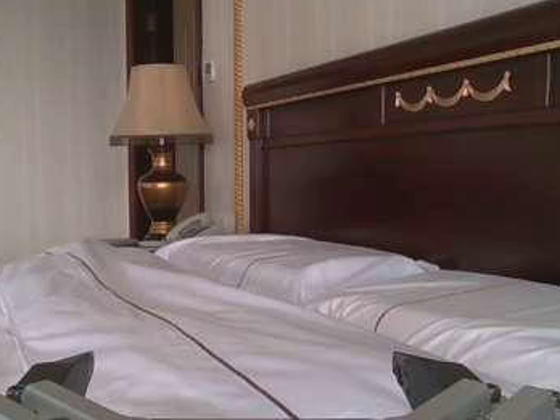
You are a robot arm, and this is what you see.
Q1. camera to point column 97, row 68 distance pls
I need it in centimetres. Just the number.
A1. 374.4

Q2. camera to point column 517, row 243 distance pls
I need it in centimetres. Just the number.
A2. 133.2

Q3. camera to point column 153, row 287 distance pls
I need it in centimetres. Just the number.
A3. 107.5

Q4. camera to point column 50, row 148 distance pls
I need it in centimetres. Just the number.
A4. 362.9

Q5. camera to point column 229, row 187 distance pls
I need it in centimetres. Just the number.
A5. 256.2

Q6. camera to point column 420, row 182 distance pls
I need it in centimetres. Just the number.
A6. 156.3

